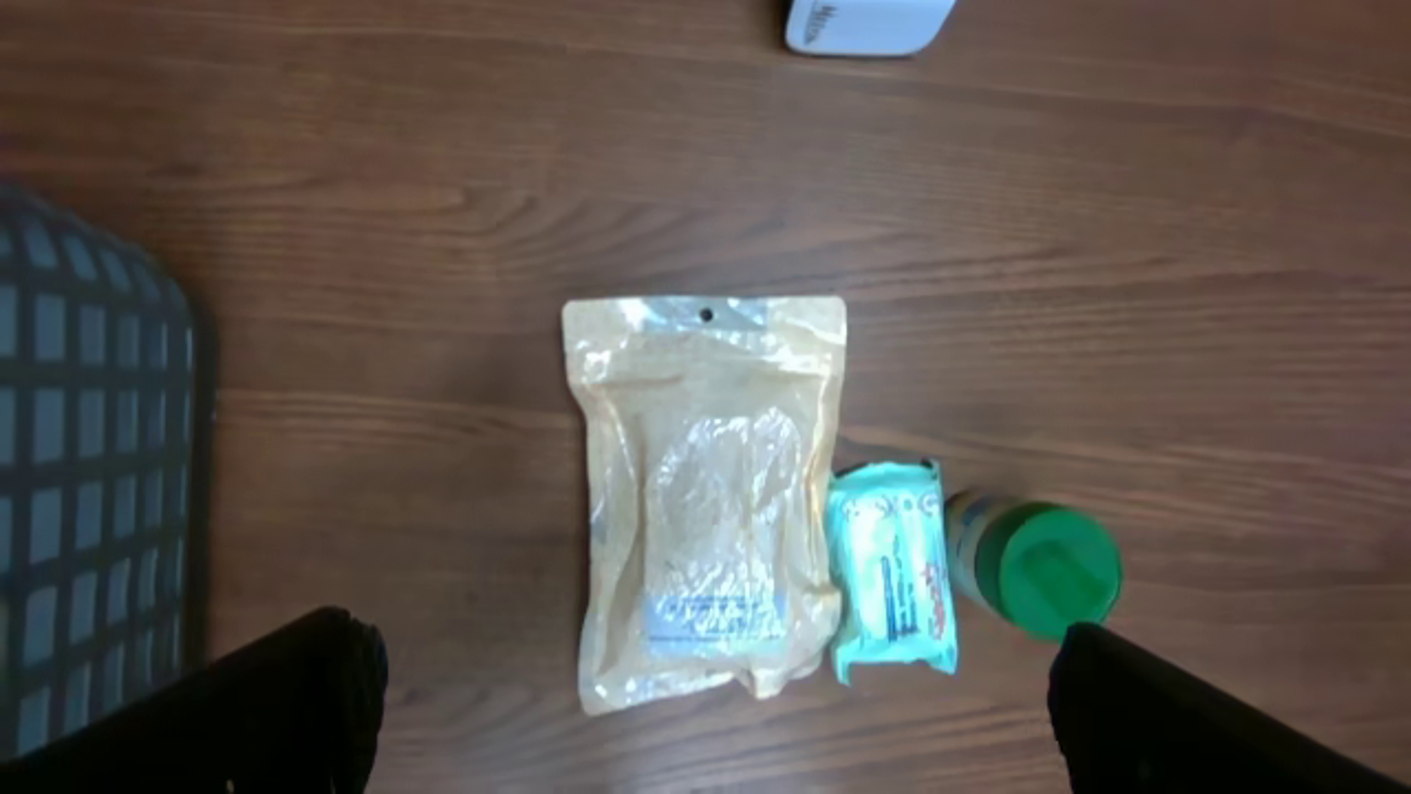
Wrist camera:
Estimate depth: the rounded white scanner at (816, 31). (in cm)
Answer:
40.7 centimeters
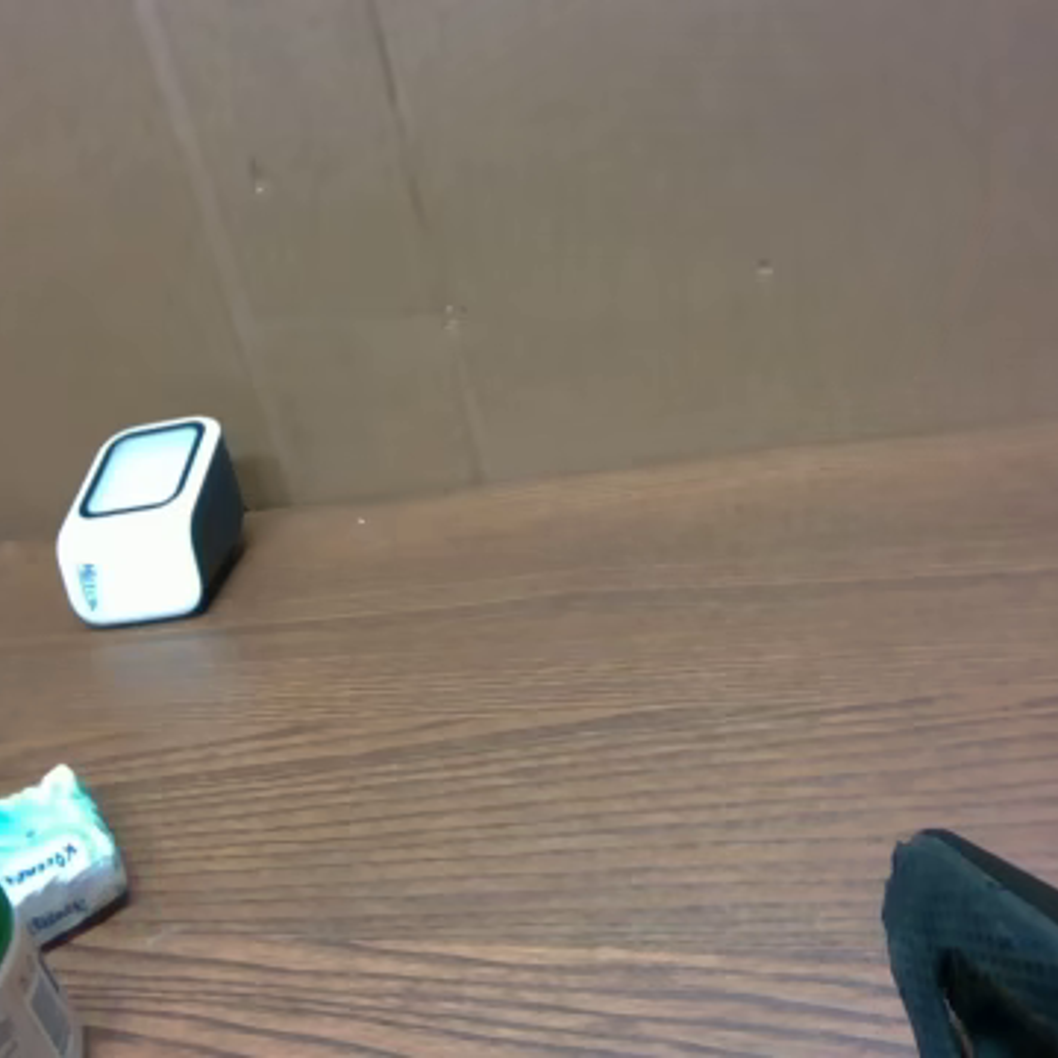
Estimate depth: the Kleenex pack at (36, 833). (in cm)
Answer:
37.6 centimeters
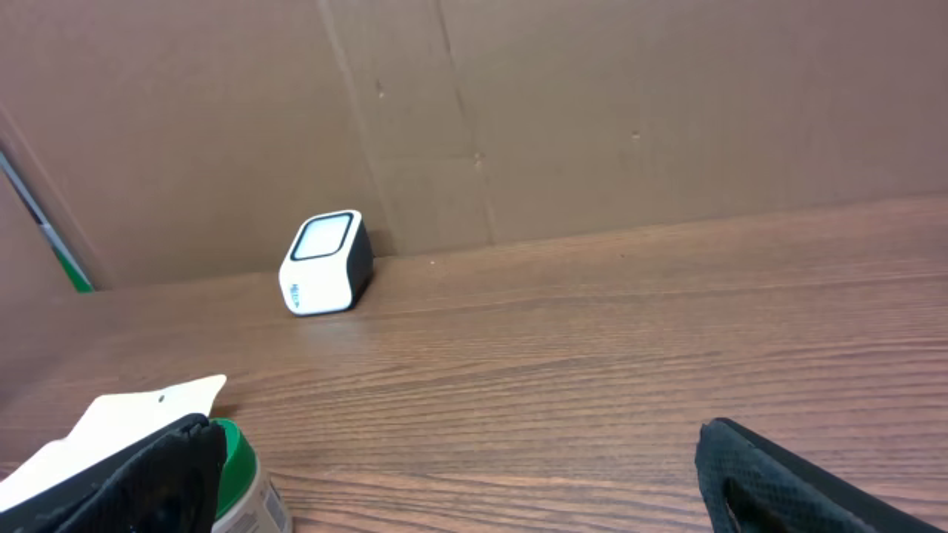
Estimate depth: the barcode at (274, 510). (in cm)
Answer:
28.8 centimeters
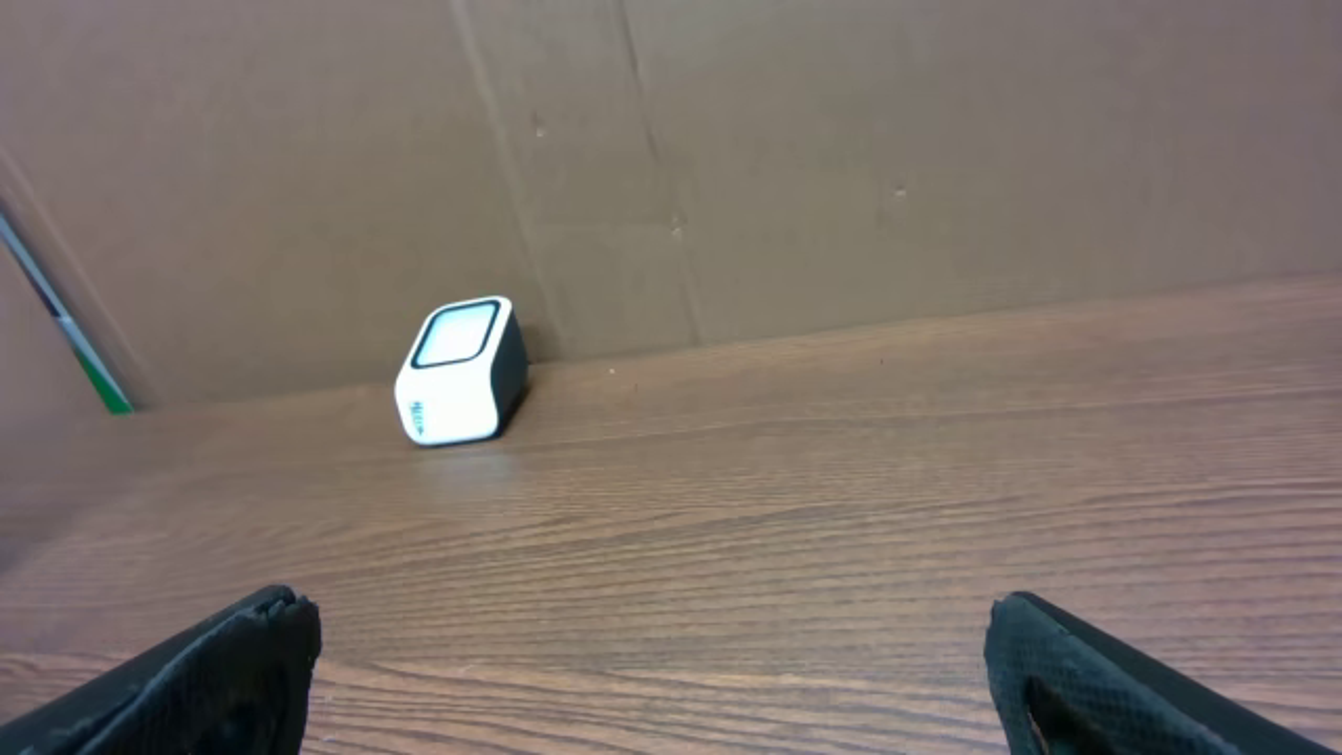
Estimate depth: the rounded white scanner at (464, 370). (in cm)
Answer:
56.6 centimeters
